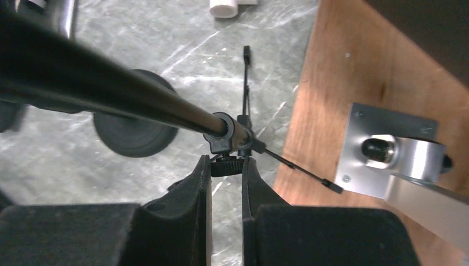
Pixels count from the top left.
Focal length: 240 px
Along the approach axis, how far is the small metal bracket located at column 362, row 179 ahead of the jaws? Use metres.
0.052m

right shift needed to reach the wooden board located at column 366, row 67?
yes

How much approach distance remains between the fingertips and the wooden board? Use metres.
0.155m

What is the lateral distance, with direction, from the gripper tips to the small metal bracket located at column 362, row 179? Use metres.
0.146m right

